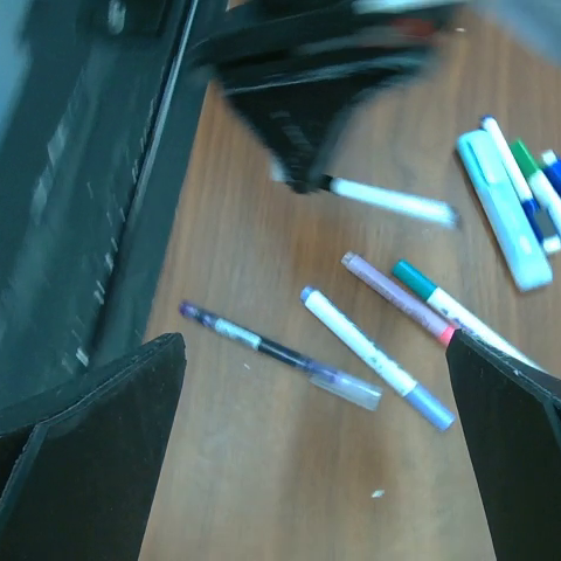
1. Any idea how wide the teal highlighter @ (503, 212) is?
~2.3 centimeters
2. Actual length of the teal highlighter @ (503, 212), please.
~11.8 centimeters
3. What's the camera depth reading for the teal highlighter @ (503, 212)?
~30.7 centimeters
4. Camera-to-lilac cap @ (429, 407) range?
~27.7 centimeters
